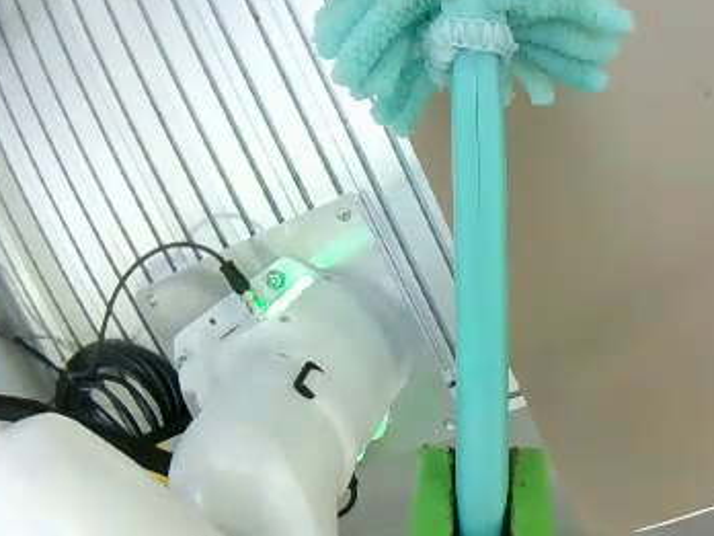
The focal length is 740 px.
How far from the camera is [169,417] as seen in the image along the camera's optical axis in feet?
2.341

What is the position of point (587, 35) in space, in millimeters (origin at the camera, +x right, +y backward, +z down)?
(44, -135, -46)

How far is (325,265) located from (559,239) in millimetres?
233

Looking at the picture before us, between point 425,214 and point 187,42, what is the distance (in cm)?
25.1

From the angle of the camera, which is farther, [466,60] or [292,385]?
[292,385]

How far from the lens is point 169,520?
34.8 cm

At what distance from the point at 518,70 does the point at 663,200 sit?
0.317 m

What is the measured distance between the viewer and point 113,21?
612 mm

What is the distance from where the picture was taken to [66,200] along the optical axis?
68.3 cm

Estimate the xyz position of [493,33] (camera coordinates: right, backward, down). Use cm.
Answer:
(2.3, -12.3, -4.1)

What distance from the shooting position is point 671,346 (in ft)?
1.478

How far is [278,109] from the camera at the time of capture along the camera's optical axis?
23.77 inches

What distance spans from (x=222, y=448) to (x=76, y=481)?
120 millimetres

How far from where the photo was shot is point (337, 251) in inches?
24.29

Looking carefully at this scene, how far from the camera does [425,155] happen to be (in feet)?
1.483

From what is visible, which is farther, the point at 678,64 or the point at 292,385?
the point at 292,385

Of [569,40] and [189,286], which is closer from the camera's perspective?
[569,40]

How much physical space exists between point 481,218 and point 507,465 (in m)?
0.046

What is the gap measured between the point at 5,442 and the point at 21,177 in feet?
1.419

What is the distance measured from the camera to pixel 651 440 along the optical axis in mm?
476

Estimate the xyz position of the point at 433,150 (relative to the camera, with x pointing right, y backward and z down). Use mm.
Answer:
(47, -449, -72)

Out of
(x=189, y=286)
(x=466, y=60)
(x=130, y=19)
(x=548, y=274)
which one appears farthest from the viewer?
(x=189, y=286)

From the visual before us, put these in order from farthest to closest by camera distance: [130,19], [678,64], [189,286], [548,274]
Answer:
[189,286]
[130,19]
[548,274]
[678,64]
